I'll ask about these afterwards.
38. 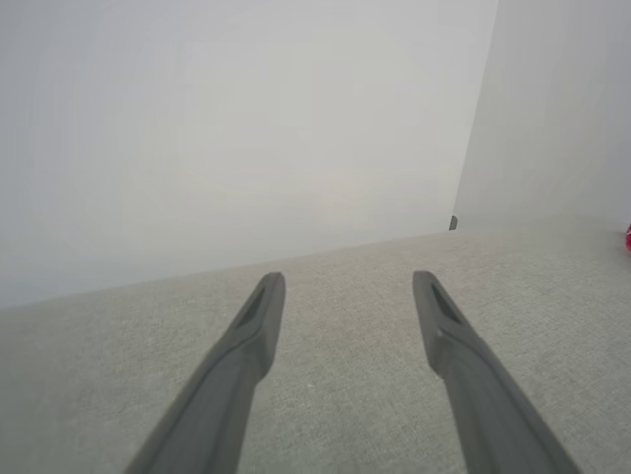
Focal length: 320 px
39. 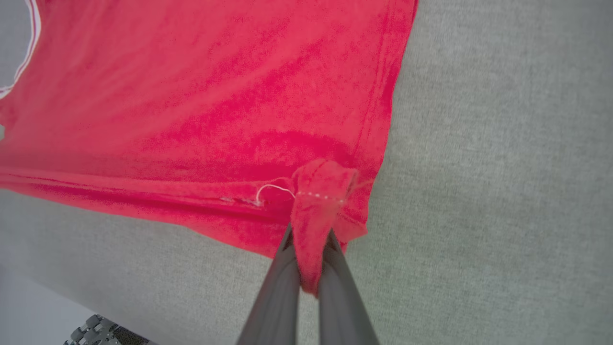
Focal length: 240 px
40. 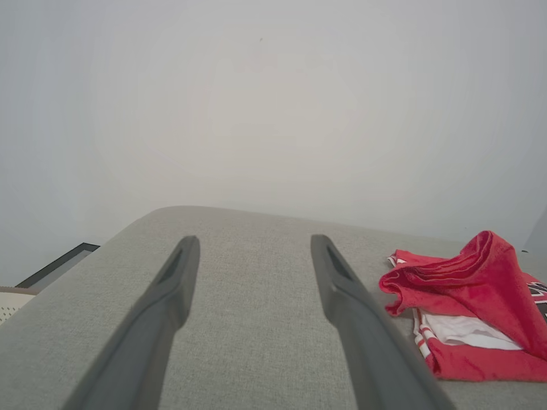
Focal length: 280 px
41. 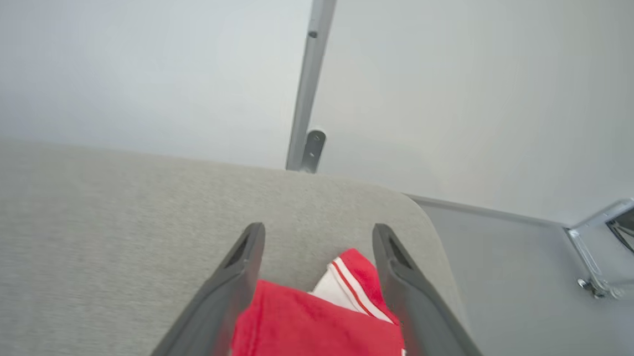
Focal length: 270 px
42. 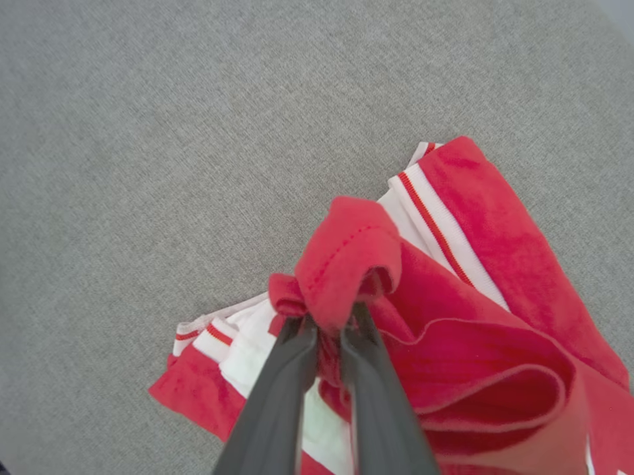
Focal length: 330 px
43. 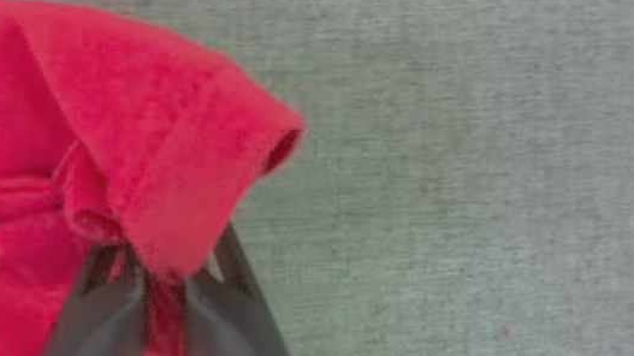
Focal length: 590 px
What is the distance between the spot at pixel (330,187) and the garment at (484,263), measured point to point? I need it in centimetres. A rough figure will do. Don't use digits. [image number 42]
Eight centimetres
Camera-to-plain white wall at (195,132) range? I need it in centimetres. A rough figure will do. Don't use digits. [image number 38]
Forty-nine centimetres
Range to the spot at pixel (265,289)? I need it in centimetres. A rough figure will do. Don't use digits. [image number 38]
Ten centimetres
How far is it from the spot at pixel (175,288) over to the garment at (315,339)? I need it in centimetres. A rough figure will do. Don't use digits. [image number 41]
Fourteen centimetres
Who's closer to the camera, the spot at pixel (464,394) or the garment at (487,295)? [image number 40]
The spot at pixel (464,394)
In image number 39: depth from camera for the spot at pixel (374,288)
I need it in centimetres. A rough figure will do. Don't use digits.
Fifteen centimetres
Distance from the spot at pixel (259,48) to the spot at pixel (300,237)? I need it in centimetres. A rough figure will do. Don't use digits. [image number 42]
Eleven centimetres
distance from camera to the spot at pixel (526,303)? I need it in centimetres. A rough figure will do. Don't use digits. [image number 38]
Twenty-seven centimetres
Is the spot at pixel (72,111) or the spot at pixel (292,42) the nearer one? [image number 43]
The spot at pixel (72,111)
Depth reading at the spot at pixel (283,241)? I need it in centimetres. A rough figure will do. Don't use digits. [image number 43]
Fourteen centimetres
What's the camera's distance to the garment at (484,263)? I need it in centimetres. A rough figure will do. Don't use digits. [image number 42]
Fifteen centimetres
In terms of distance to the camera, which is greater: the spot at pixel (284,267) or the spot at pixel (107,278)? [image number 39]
The spot at pixel (107,278)
